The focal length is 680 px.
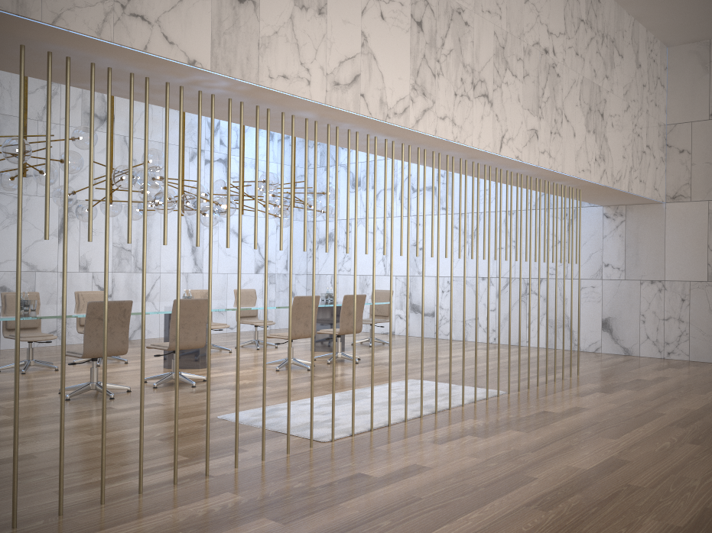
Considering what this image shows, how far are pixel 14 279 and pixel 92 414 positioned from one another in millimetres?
5837

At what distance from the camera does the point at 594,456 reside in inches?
195

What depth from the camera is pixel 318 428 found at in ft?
18.4

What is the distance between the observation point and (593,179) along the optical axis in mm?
8557

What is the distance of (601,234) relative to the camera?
1153cm

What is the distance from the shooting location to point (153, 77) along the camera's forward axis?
417cm

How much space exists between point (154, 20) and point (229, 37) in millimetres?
522

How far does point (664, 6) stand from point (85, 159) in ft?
30.9

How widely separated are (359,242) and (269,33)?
422 inches

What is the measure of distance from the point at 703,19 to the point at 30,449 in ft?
32.8

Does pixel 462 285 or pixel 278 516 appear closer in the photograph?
pixel 278 516

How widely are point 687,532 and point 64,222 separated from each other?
364 centimetres

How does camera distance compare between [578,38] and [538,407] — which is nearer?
[538,407]

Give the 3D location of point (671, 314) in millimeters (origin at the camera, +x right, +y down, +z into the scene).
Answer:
(5020, 760, 10787)

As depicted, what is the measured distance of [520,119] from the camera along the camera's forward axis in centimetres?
703

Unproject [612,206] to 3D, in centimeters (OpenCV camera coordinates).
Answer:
(431, -101, 1142)

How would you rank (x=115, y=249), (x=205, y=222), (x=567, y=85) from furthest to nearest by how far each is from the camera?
(x=115, y=249), (x=205, y=222), (x=567, y=85)

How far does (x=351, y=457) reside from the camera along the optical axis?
4808mm

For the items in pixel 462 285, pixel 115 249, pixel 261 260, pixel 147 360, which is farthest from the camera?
pixel 261 260

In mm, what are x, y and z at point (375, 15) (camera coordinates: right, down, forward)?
(152, -1922, 5193)

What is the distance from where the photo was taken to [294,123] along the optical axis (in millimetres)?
4903

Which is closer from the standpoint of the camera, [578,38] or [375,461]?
[375,461]

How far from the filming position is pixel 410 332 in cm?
1407
